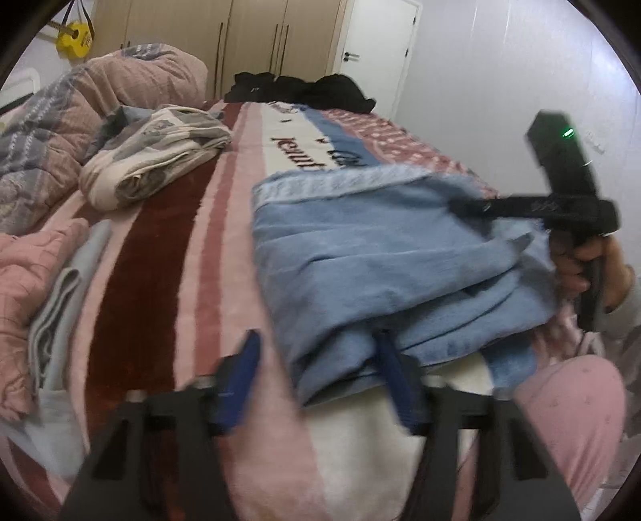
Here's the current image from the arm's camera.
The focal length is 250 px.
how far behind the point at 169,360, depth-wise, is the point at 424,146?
It's 51.9 cm deeper.

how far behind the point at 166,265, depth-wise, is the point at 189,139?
It's 11.1 cm deeper.

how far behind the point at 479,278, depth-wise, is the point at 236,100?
It's 72.0 cm deeper.

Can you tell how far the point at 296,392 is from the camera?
It's about 12.7 cm away.

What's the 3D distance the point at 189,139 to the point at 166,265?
Roughly 22.3 cm.

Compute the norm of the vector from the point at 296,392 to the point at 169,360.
Just about 8.0 cm.

